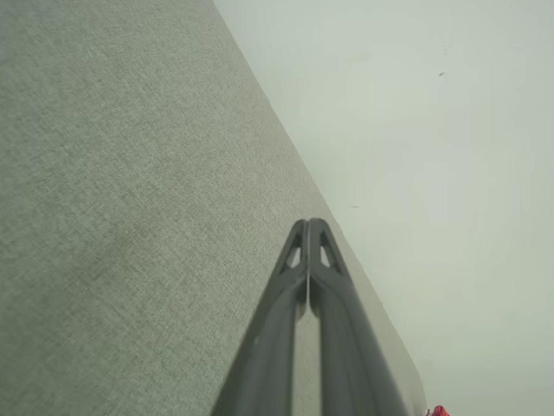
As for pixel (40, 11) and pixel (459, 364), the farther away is pixel (459, 364).
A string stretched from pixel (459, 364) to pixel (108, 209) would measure 1033 millimetres.
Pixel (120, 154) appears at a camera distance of 186 millimetres.
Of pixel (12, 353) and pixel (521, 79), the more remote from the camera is pixel (521, 79).
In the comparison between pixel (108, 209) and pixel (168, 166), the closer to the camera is pixel (108, 209).
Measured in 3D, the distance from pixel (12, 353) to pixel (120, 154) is 113 millimetres.
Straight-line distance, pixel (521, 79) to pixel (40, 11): 642 millimetres.
